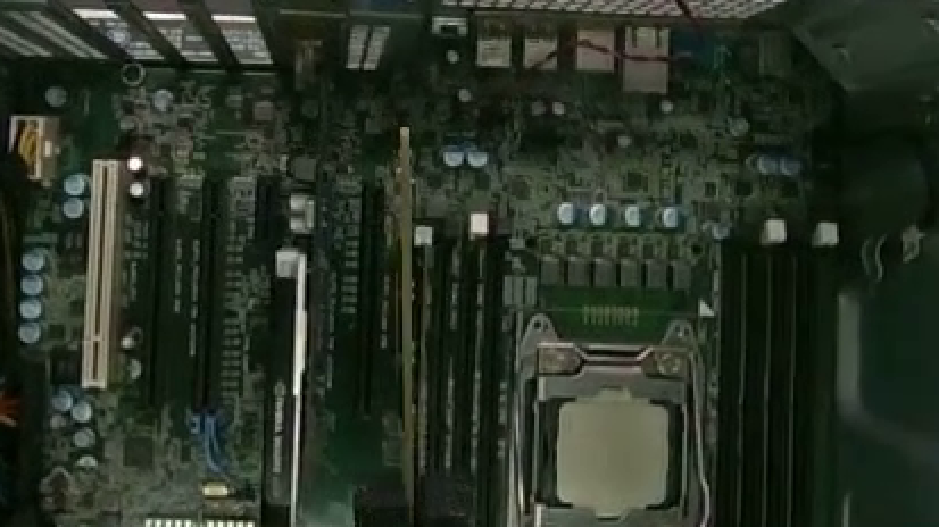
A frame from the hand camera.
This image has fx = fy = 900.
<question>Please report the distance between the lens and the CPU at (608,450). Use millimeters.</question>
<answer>345 mm</answer>
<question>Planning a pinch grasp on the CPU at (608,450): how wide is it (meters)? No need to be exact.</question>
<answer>0.04 m</answer>
